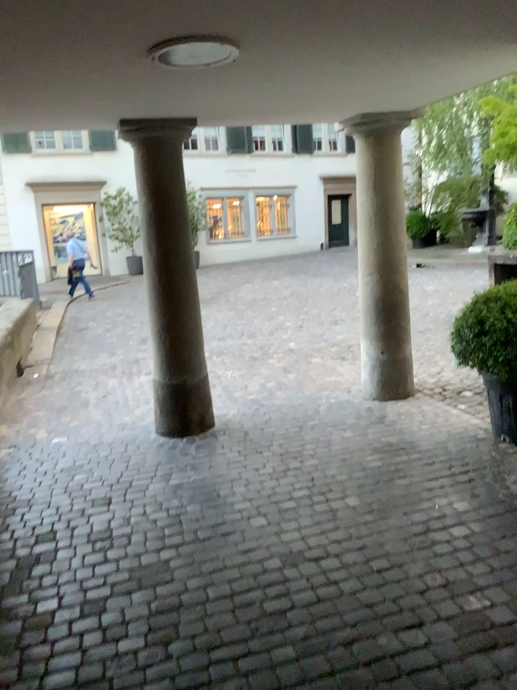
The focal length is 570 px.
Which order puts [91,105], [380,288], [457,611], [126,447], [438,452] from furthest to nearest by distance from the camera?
[380,288] > [126,447] > [438,452] > [91,105] > [457,611]

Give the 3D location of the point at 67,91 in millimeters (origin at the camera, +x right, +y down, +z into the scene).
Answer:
(-894, -1155, 2697)

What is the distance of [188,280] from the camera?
161 inches

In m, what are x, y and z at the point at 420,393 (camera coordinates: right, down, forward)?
(1.37, 0.47, 4.82)

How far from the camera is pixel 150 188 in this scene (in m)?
3.88

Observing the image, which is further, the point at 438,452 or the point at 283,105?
the point at 438,452

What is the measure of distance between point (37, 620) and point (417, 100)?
129 inches

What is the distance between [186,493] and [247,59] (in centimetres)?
227

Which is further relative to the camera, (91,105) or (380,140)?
(380,140)

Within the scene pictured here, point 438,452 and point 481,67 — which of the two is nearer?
point 481,67

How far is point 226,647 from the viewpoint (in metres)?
2.03

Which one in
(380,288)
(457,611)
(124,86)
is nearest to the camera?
(457,611)

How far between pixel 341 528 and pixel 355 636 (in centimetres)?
76

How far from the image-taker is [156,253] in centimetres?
398

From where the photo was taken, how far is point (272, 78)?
2678 mm

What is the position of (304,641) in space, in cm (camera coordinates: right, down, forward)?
(17, 107, 202)

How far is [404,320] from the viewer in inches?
180

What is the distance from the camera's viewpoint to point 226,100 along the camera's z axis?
3.03 meters

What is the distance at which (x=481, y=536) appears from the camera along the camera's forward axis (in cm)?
261

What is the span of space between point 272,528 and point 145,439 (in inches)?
66.9

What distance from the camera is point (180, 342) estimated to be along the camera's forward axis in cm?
410

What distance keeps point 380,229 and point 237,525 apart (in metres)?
2.57

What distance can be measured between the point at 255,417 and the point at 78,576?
7.22ft
